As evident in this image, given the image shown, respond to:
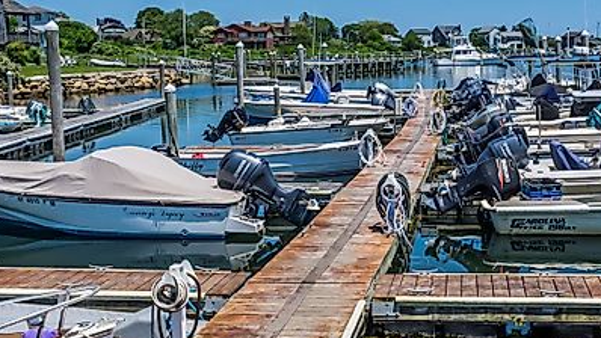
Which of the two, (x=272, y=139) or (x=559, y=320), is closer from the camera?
(x=559, y=320)

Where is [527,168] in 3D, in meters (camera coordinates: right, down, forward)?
(4.94, -0.02, 20.42)

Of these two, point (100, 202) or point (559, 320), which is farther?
point (100, 202)

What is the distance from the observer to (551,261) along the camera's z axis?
685 inches

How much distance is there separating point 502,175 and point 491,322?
23.6ft

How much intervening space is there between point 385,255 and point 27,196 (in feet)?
26.2

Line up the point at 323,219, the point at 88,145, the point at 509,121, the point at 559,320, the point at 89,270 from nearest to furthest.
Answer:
the point at 559,320, the point at 89,270, the point at 323,219, the point at 509,121, the point at 88,145

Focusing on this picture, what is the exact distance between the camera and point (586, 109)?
105ft

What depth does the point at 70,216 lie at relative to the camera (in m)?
18.7

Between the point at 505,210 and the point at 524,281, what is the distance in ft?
17.3

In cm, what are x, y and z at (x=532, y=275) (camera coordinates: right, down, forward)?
(320, 146, 1302)

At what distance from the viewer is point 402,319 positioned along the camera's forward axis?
12140mm

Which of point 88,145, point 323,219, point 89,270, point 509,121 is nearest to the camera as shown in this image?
point 89,270

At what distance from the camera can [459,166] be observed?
21.8 meters

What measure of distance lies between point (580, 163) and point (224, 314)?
11724 mm

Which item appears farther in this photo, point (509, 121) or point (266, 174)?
point (509, 121)

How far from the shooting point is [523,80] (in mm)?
44130

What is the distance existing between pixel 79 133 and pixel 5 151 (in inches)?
308

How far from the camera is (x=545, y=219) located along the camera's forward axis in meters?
17.9

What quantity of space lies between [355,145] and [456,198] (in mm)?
6025

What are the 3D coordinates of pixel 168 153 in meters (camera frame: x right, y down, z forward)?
(-3.52, -0.43, 25.16)

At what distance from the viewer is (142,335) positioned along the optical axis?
406 inches

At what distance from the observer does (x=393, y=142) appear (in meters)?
28.8
